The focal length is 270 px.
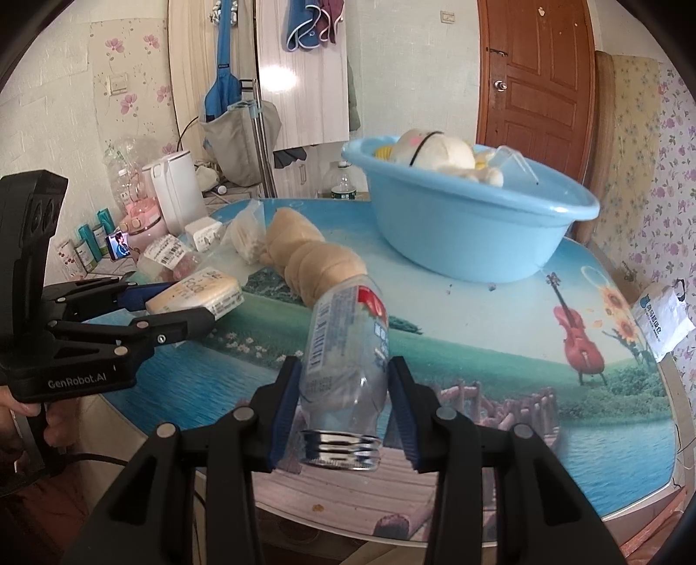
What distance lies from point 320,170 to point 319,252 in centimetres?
158.2

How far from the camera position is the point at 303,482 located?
0.101 m

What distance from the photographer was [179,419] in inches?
4.82

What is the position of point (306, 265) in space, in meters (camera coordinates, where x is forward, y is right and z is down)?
(0.154, -0.022, -0.016)

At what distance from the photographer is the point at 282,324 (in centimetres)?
18.3

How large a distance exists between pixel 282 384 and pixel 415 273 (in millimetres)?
162

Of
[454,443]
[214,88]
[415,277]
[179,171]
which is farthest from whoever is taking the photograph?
[214,88]

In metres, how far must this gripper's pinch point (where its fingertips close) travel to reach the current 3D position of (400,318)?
0.068

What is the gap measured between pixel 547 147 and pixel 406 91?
0.957 meters

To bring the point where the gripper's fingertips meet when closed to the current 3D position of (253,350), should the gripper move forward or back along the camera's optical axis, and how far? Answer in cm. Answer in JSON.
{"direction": "forward", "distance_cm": 3.6}

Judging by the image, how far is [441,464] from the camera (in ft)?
0.198

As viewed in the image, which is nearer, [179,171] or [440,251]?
[440,251]

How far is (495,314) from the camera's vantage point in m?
0.180

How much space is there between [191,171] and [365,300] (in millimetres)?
589

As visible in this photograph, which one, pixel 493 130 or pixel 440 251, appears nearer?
pixel 440 251

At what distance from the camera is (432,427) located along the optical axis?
7.0 cm

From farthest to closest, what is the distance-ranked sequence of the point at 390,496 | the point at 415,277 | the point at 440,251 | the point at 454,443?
the point at 415,277
the point at 440,251
the point at 390,496
the point at 454,443

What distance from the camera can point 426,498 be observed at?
91mm

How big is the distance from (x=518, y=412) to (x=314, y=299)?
0.453 ft

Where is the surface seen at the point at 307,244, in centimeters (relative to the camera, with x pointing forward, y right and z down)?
(17.7, -2.5, -3.3)

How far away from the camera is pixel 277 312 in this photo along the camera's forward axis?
19.2 cm

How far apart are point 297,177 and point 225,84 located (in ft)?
1.963

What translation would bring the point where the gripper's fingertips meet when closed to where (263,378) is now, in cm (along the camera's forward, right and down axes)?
(1.9, -4.9, 1.4)

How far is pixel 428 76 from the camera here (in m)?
1.061

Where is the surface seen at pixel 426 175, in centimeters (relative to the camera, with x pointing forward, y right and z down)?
(13.5, 4.6, -6.6)

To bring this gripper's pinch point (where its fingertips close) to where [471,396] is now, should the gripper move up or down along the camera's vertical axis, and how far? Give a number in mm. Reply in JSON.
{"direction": "down", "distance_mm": 22}
